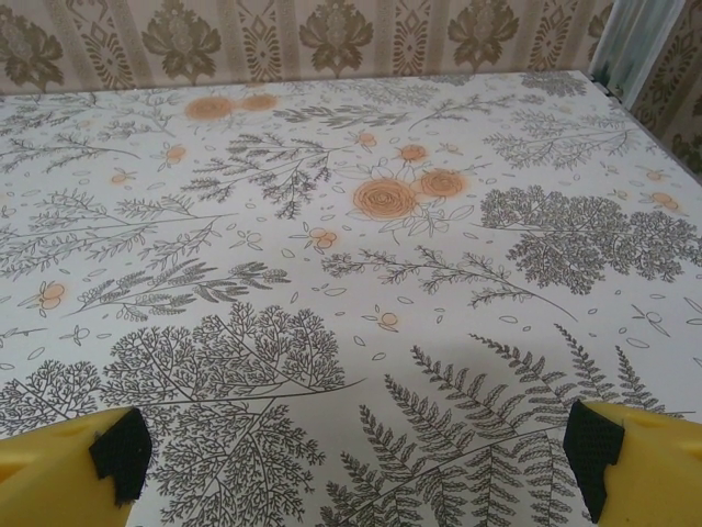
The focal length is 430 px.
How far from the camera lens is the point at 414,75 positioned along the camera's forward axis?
17.16 inches

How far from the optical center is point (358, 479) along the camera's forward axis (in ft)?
0.531

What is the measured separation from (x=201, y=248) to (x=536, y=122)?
27.2 cm

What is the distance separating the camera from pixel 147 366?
0.636 ft

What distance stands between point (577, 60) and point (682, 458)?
48.2 centimetres

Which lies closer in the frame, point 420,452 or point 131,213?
point 420,452

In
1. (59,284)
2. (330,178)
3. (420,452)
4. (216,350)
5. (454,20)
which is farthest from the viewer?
(454,20)

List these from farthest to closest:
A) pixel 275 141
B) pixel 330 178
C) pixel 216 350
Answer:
pixel 275 141 → pixel 330 178 → pixel 216 350

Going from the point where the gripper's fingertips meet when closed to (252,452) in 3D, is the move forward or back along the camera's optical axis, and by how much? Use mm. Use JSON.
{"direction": "forward", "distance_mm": 75}

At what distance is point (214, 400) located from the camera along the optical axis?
18.3cm

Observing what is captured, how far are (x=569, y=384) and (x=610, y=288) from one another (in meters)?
0.068

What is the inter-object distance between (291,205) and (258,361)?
109mm

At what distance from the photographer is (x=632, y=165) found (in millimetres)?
301

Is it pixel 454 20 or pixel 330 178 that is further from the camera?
pixel 454 20

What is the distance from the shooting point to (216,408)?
180mm

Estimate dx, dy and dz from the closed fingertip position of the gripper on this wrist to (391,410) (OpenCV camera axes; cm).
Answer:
(1.4, 2.6, 8.7)

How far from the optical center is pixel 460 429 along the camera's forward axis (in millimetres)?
175

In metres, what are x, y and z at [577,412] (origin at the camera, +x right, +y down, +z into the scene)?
(0.048, 0.032, 0.090)

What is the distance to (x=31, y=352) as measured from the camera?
0.647ft

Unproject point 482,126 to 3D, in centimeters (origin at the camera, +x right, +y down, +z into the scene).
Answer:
(10.0, -10.6, 33.4)

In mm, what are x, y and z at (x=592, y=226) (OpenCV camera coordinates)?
(144, -22, 257)

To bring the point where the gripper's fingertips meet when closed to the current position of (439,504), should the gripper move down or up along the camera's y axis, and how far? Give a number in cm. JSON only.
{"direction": "down", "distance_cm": 5.3}

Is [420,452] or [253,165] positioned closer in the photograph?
[420,452]

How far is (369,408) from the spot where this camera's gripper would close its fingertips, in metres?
0.091

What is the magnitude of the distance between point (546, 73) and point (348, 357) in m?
0.352

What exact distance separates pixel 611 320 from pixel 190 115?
0.327m

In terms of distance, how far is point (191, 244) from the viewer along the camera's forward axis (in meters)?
0.246
